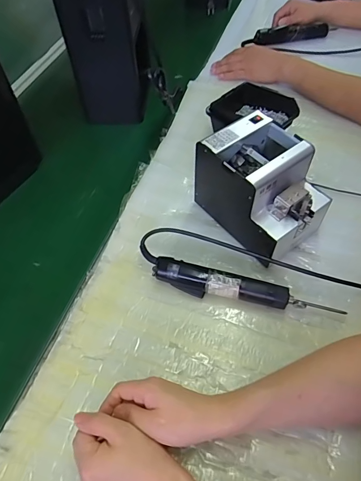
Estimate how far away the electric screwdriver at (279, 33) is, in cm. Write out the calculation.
Opposite edges: (242, 42), (328, 30)
Actual size parallel to the image plane ≈ 22.9 cm
Size in the image = √((328 - 242)² + (42 - 30)²) = 87 px
Focal length ≈ 360 px
Distance from the camera = focal length · actual size / size in the image = 360 · 22.9 / 87 = 94.8 cm
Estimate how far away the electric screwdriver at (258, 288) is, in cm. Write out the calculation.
Opposite edges: (153, 267), (344, 314)
Actual size parallel to the image plane ≈ 28.9 cm
Size in the image = √((344 - 153)² + (314 - 267)²) = 197 px
Distance from the camera = focal length · actual size / size in the image = 360 · 28.9 / 197 = 52.8 cm
